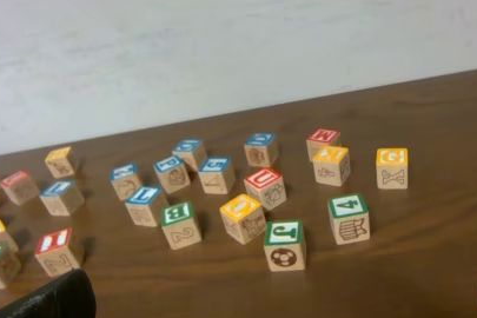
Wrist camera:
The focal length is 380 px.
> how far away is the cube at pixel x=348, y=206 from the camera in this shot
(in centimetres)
33.1 cm
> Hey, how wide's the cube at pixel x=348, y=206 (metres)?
0.033 m
